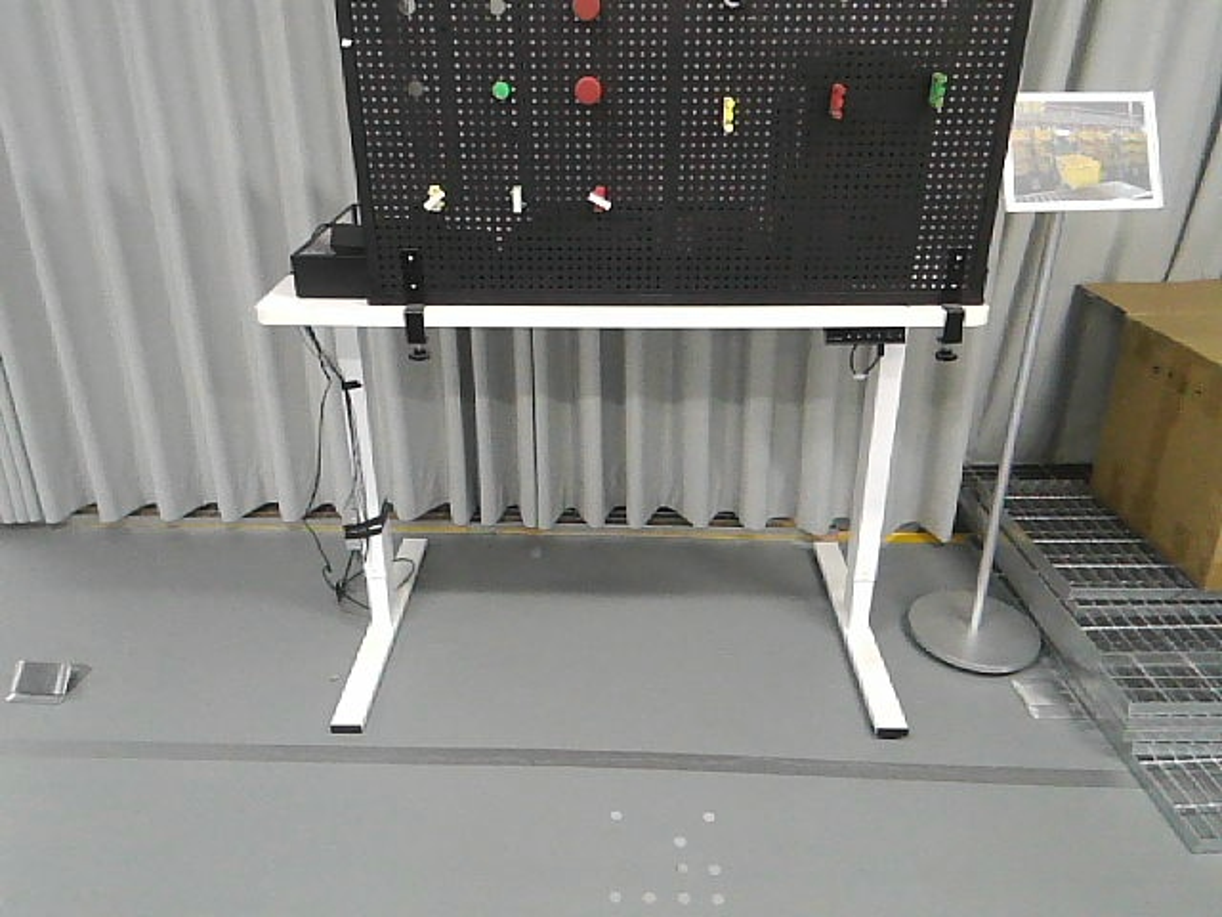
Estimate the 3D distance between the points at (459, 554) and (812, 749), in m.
1.052
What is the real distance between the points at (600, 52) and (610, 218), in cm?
23.9
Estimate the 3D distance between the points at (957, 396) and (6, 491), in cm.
244.4
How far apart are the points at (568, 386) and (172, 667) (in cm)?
111.0
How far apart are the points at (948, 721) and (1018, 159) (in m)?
1.081
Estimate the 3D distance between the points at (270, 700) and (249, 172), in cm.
118.7
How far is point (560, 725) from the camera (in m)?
1.864
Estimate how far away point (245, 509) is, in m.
2.499
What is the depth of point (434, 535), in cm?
246.1
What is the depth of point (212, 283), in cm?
232.7
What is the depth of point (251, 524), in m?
2.527
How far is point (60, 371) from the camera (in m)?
2.420
